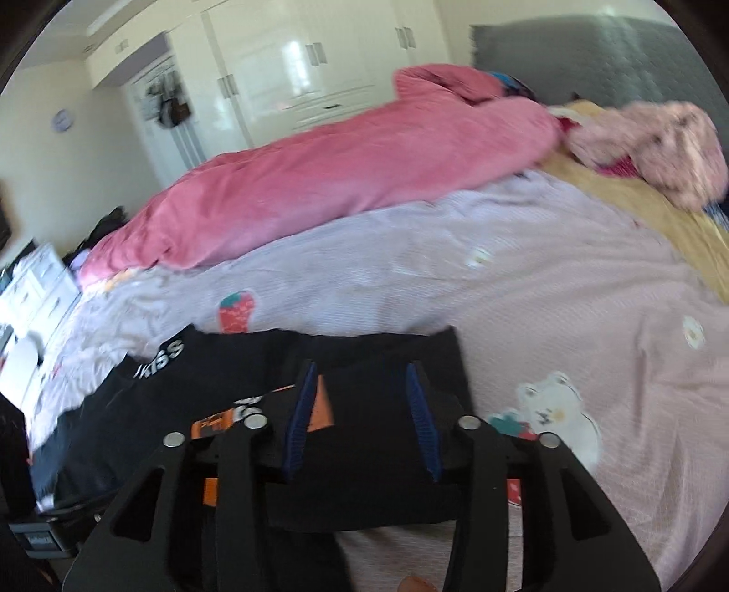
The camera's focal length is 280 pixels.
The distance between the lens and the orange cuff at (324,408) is 18.9 cm.
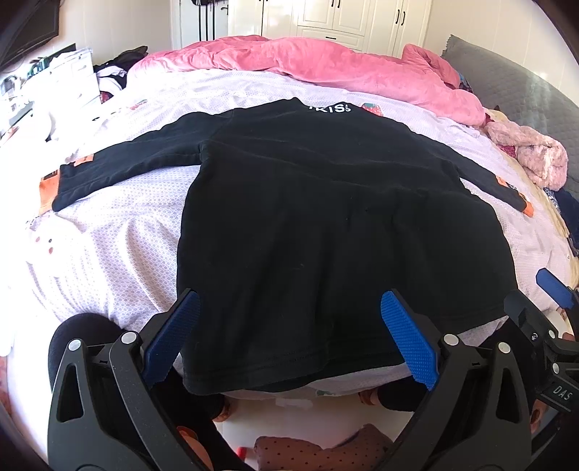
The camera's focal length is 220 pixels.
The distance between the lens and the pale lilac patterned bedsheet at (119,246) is 17.9 cm.
